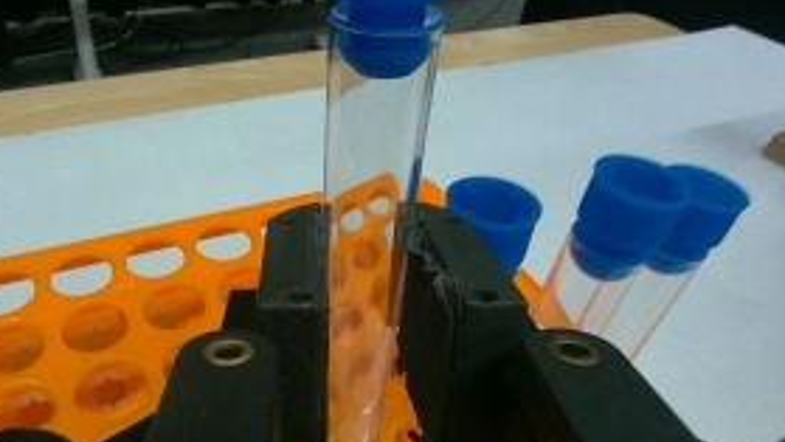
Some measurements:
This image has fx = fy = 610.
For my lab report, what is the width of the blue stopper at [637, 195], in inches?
0.6

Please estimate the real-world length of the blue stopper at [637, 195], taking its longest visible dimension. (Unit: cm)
2.3

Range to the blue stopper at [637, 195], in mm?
109

